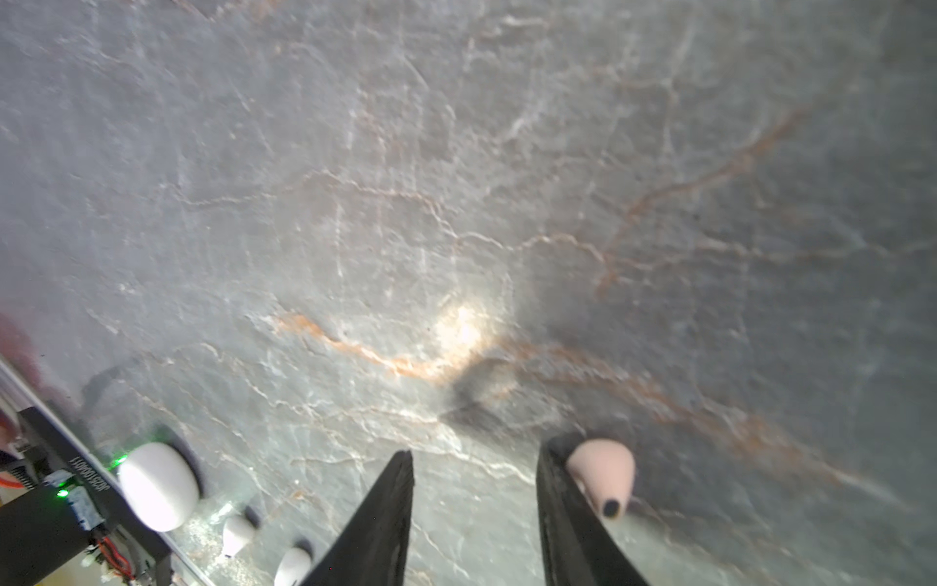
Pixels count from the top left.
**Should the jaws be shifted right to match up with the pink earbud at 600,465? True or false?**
True.

